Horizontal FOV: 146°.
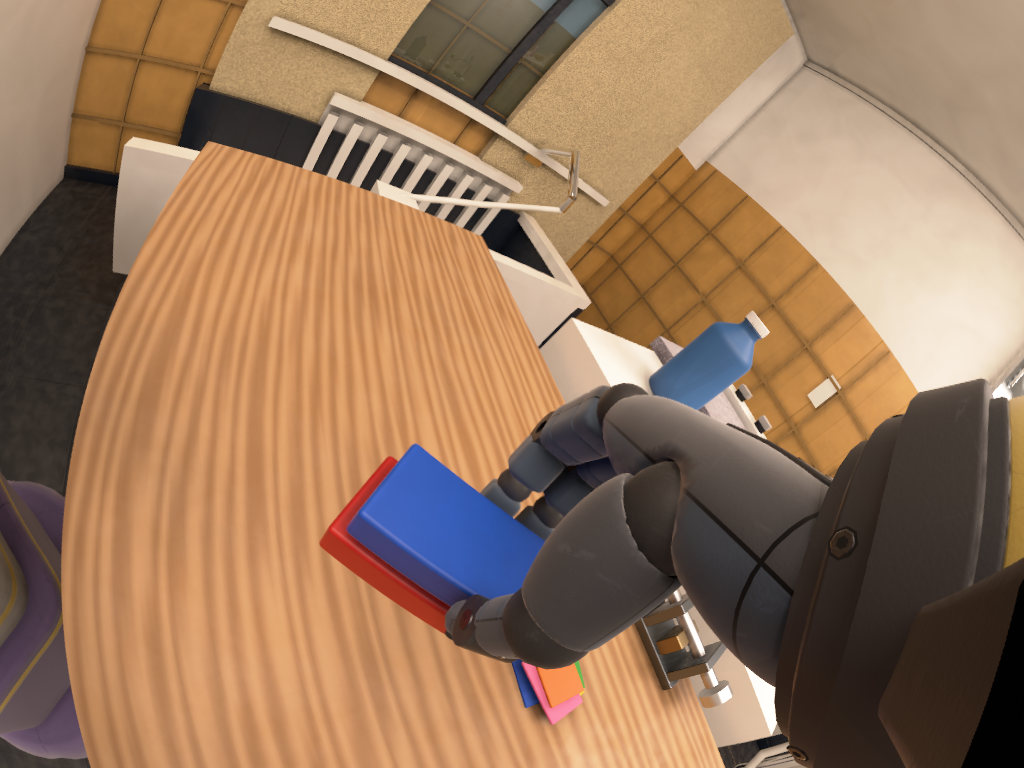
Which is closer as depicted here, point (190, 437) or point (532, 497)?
point (190, 437)

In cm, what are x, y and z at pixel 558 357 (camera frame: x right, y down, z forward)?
(7.4, -4.2, 63.5)

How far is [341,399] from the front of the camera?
319 mm

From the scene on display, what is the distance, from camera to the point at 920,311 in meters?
1.18

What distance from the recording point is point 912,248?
119.3 cm

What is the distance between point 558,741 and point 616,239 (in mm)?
2685

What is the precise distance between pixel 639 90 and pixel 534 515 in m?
2.14

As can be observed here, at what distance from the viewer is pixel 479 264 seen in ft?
2.16

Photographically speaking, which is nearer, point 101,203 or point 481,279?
point 481,279

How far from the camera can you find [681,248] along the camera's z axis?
223.1 centimetres

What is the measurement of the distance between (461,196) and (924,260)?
237.4 cm

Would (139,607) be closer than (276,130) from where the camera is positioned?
Yes

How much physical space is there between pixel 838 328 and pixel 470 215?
76.40 inches

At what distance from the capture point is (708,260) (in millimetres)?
2093

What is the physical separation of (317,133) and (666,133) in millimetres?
1763

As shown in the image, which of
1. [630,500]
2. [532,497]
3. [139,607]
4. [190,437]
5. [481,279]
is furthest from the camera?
[481,279]

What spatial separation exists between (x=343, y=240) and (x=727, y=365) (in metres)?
0.58

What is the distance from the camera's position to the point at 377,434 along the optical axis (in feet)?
1.06

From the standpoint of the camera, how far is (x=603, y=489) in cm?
7.6

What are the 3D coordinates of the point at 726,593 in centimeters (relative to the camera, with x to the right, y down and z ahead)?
(3.0, 3.0, 4.6)

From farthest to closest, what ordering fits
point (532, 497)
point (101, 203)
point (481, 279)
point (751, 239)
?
point (751, 239), point (101, 203), point (481, 279), point (532, 497)

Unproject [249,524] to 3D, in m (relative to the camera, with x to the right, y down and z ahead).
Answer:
(-0.168, 0.090, 0.208)

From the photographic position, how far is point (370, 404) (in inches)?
13.25
